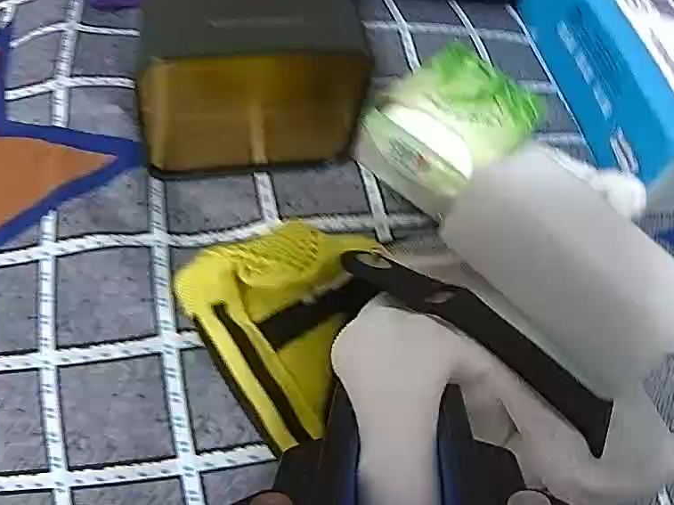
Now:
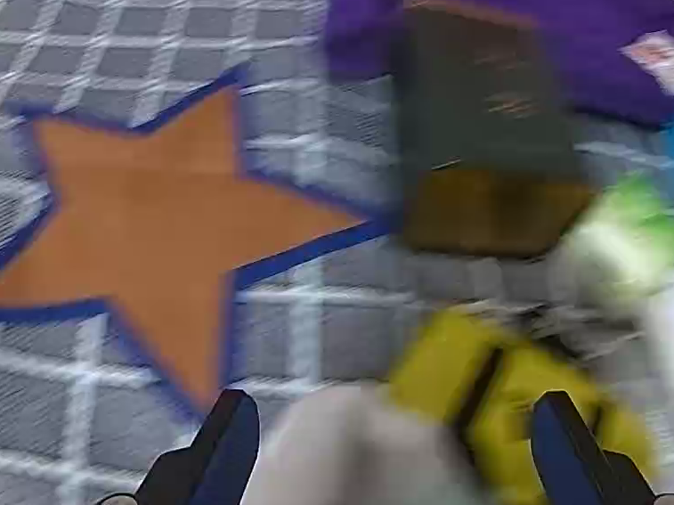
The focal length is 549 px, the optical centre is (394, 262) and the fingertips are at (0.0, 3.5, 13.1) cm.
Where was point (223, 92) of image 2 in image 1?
out of view
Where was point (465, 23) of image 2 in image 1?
out of view
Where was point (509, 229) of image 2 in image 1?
[282, 129]
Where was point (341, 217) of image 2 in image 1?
[92, 155]
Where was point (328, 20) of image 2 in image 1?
out of view
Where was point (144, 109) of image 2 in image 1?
out of view
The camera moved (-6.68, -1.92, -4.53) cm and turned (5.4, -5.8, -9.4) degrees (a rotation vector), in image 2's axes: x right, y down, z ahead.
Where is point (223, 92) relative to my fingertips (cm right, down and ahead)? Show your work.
In image 1: out of view, so can't triangulate
Depth by eye: about 26.6 cm
Right of the camera: about -8.9 cm
Down from the camera: about -8.9 cm
From the fingertips = (right, down, depth) - fingertips = (-8.9, -8.9, 26.6) - (0.0, 3.5, 13.1) = (-8.9, -12.4, 13.5) cm
If I closed now, would that point be between the fingertips? no
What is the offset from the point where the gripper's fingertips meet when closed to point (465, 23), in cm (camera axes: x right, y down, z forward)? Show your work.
In image 1: out of view, so can't triangulate
Depth by eye: about 25.4 cm
Right of the camera: about 3.5 cm
Down from the camera: about -11.9 cm
From the fingertips = (right, down, depth) - fingertips = (3.5, -11.9, 25.4) - (0.0, 3.5, 13.1) = (3.5, -15.4, 12.3) cm
If I closed now, would that point be between the fingertips? no
